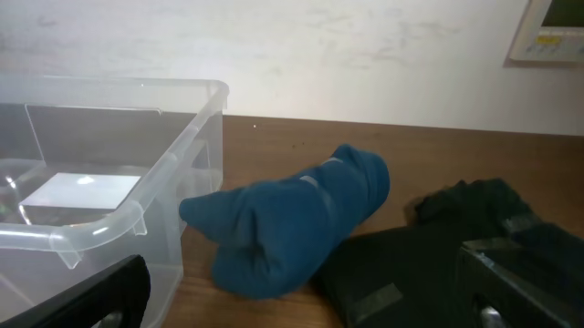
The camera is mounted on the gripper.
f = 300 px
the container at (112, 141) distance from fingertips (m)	0.43
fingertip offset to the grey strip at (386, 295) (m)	right 0.07, down 0.11, forward 0.08
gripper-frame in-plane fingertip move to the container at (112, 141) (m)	left 0.26, down 0.08
